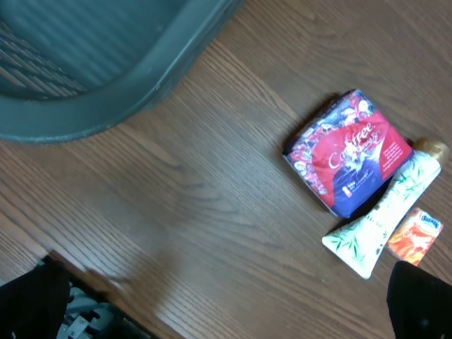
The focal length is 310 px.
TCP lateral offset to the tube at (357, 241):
18 cm right
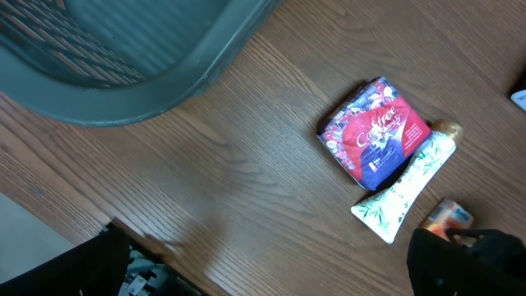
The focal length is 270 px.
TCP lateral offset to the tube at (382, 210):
18 cm right
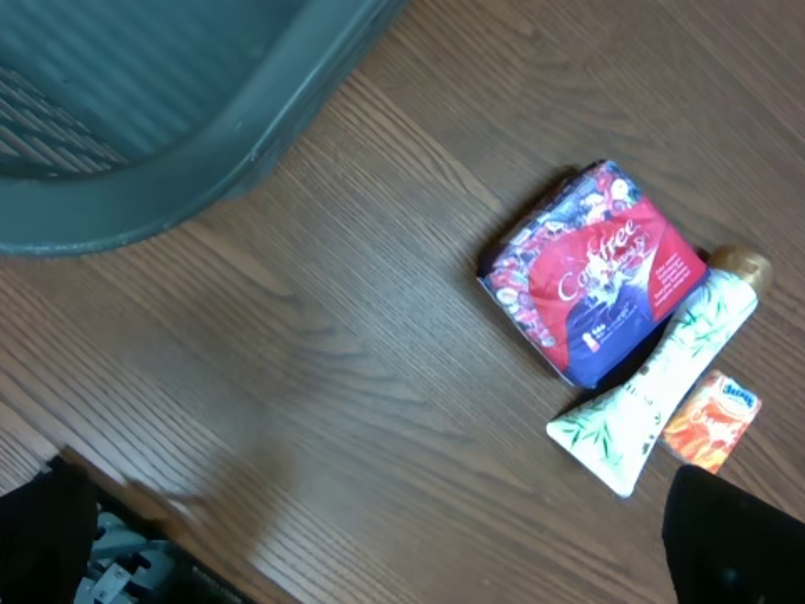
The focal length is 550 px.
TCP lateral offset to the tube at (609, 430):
18 cm right
